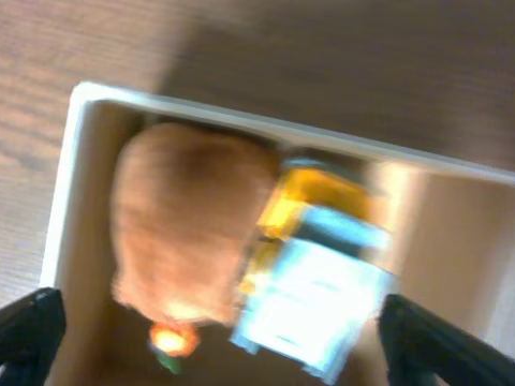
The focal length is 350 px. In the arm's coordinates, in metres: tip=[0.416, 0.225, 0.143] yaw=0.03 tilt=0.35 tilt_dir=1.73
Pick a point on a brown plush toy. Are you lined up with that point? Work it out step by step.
Brown plush toy: at (189, 231)
Where the gripper would land: (225, 253)
Error right in the image ≈ -0.017 m
Error up in the image ≈ 0.012 m
Image right, in the arm's axes = (cos(yaw), sin(yaw)) = (cos(0.03), sin(0.03)) = (1.000, 0.030)
Image up, in the arm's axes = (-sin(yaw), cos(yaw)) = (-0.030, 1.000)
Move = error right × image right + error up × image up = -0.017 × (1.000, 0.030) + 0.012 × (-0.030, 1.000) = (-0.017, 0.011) m
New position = tip + move = (0.416, 0.225) + (-0.017, 0.011) = (0.399, 0.236) m
Length of the move = √((-0.017)² + 0.011²) = 0.02025 m
Lined up (within 0.02 m)? 0.02025 ≥ 0.02, so no
